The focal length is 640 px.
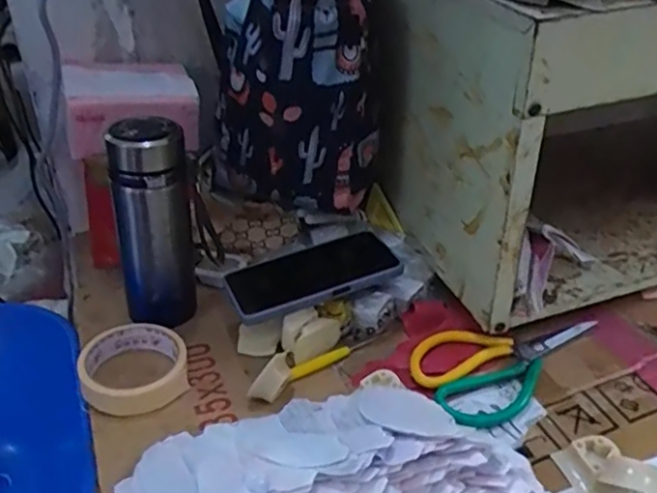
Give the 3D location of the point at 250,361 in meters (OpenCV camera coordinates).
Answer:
(-0.073, 0.107, 0.602)

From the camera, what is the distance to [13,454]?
761mm

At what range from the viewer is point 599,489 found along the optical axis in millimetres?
485

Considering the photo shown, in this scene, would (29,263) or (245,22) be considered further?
(29,263)

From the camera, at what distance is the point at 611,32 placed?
45.0 cm

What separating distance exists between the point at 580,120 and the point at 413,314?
439 millimetres

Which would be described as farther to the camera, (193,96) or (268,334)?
(193,96)

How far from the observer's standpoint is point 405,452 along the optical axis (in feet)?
1.453

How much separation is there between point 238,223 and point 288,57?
0.233 metres

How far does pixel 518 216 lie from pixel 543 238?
12.4 cm

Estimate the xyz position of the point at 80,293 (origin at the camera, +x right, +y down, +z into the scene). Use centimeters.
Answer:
(-26.1, 4.9, 67.9)

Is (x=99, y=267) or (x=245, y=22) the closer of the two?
(x=245, y=22)

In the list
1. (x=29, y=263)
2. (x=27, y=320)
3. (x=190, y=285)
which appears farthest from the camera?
(x=29, y=263)

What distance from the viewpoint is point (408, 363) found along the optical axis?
0.585m

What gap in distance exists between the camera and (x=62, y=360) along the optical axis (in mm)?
772

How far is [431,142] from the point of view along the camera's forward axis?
0.591 m

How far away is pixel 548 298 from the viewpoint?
0.591 meters

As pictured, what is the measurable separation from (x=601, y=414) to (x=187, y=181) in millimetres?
412

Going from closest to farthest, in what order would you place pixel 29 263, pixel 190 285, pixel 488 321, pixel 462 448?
pixel 462 448
pixel 488 321
pixel 190 285
pixel 29 263

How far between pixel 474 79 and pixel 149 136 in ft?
0.901

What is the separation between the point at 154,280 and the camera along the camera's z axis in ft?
2.059

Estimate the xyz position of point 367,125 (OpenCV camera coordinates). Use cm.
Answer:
(3.8, -11.8, 62.8)

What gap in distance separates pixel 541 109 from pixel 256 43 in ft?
0.827
